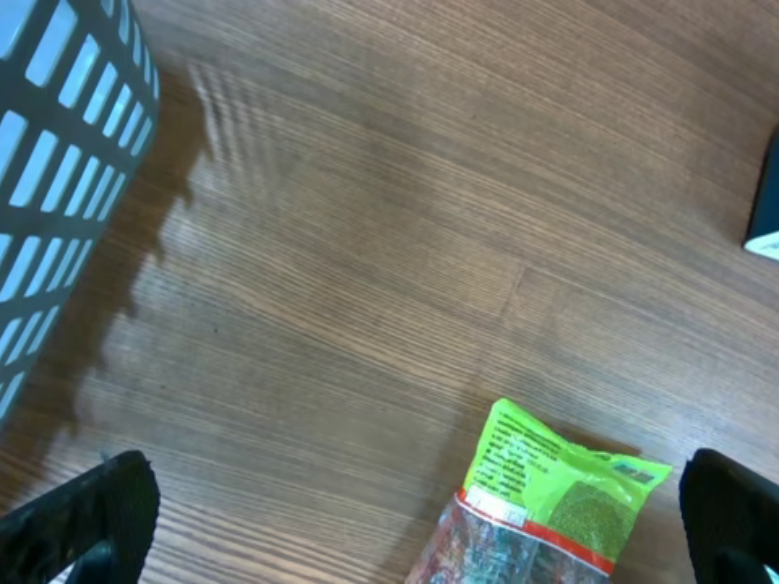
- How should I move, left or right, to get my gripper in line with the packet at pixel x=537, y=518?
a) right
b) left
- a
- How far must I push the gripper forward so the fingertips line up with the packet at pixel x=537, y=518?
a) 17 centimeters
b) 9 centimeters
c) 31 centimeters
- a
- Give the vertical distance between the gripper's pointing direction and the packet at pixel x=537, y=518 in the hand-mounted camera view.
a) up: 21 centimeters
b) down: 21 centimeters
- b
